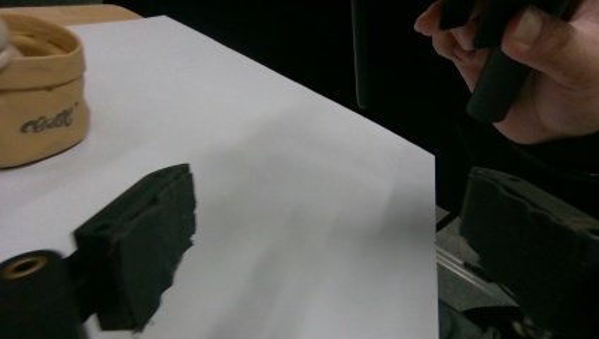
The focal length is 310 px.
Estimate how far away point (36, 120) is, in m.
0.197
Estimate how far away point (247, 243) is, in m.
0.230
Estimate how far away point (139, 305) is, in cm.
6.6
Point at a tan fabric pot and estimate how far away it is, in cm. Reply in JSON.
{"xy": [40, 91], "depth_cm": 19.1}
